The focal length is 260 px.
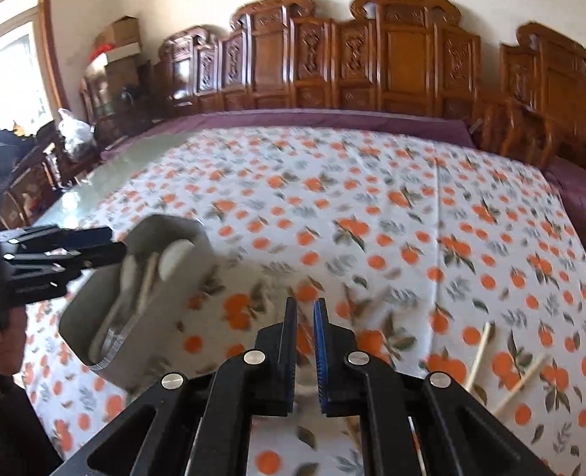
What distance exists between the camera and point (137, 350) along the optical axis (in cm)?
19.9

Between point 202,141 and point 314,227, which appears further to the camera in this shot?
point 202,141

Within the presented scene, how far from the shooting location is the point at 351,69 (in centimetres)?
103.9

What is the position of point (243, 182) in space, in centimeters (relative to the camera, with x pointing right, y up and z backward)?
(-9.0, 9.9, -46.1)

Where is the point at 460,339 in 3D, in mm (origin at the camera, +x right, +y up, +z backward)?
(157, -96, -199)

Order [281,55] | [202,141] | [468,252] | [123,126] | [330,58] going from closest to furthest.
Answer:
[468,252] < [202,141] < [330,58] < [281,55] < [123,126]

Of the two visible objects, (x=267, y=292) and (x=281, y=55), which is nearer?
(x=267, y=292)

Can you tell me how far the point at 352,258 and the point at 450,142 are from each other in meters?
0.78

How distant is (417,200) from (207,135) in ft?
2.08

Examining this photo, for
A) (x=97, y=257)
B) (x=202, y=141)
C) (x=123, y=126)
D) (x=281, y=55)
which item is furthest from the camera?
(x=123, y=126)

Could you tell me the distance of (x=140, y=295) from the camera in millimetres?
282

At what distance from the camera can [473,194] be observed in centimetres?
36.1

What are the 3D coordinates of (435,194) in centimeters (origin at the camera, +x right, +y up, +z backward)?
(22.4, 6.9, -36.9)

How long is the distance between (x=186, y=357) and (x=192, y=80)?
5.842 ft

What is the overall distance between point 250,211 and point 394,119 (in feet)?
2.91

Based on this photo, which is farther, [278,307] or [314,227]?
[314,227]

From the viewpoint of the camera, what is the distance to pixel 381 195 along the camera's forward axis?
15.05 inches

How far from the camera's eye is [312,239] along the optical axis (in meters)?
0.33

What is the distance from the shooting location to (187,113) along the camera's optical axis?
157.2cm

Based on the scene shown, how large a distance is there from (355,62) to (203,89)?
3.194 ft

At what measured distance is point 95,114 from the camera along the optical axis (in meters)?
1.38

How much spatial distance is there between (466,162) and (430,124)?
1.995 ft

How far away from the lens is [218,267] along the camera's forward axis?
31.2 centimetres
